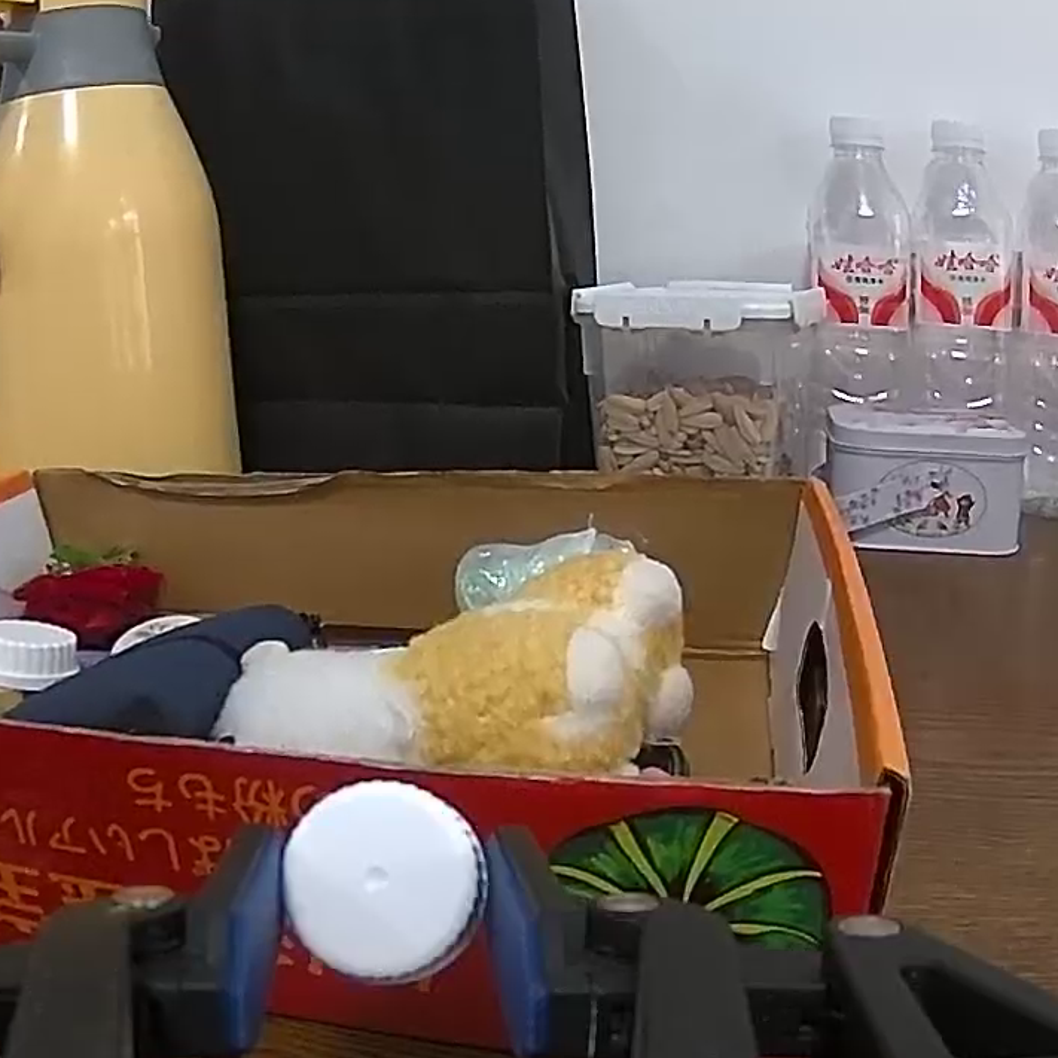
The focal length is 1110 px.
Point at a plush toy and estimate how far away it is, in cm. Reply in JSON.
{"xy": [569, 674], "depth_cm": 24.2}
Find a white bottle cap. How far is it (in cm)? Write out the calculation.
Position in the image: (378, 863)
Edges: (383, 780), (383, 981)
Size in the image = 981 - 780 = 201 px
Real size ≈ 2.5 cm
Depth = focal length × real size / size in the image = 1110 × 2.5 / 201 = 13.8 cm
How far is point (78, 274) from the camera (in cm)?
51.8
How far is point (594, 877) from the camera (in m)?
0.195
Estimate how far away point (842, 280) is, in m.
0.573
